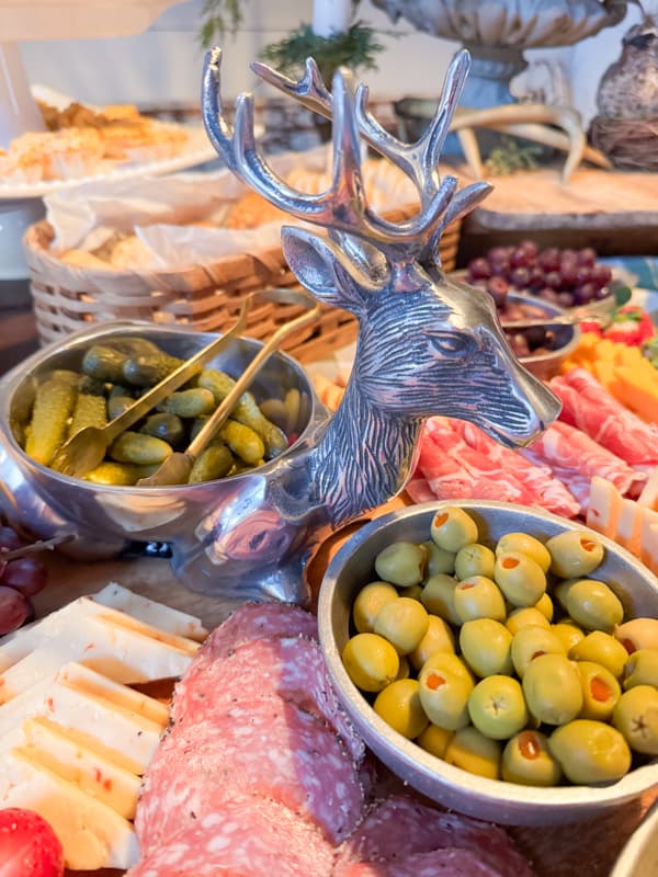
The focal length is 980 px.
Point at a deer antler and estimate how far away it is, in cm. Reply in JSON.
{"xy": [348, 159], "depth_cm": 40.0}
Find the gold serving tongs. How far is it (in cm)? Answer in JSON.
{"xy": [103, 436], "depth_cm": 53.7}
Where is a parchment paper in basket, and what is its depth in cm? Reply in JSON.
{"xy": [180, 208], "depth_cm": 78.4}
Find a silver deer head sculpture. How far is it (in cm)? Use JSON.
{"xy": [393, 339], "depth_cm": 44.0}
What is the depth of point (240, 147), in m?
0.428
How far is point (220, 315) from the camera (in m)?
0.690
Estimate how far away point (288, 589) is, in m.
0.555
